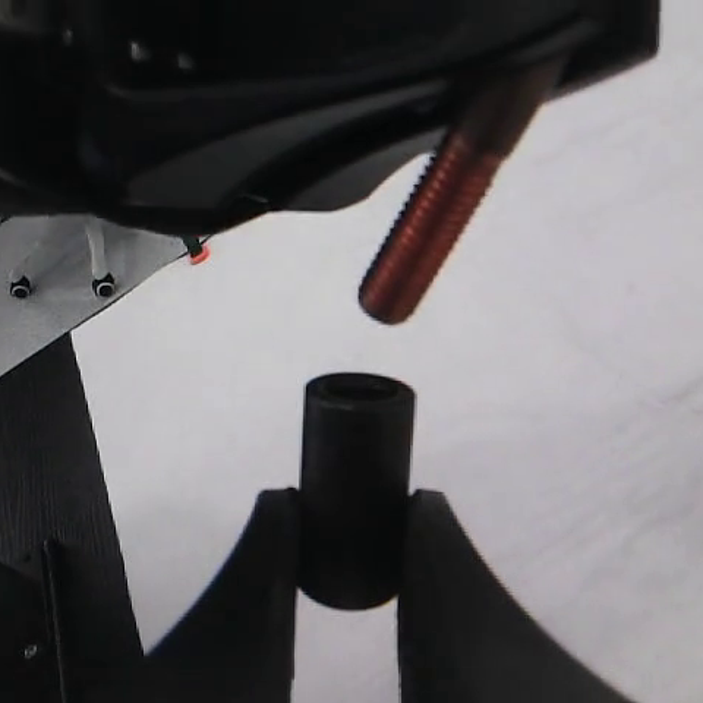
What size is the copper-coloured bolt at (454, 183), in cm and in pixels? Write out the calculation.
Actual span: about 3.7 cm
Edge pixels: (372, 317), (525, 69)
Span in pixels = sqrt((525 - 372)^2 + (317 - 69)^2) = 291 px
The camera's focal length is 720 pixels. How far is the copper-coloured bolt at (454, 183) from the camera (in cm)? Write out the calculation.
Distance from the camera = focal length * actual span / span in pixels = 720 * 3.7 / 291 = 9.2 cm
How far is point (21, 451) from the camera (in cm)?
56.0
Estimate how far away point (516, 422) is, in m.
0.391
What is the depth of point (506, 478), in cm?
37.5
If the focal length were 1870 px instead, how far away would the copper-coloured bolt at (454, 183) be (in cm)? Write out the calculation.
Distance from the camera = focal length * actual span / span in pixels = 1870 * 3.7 / 291 = 23.8 cm
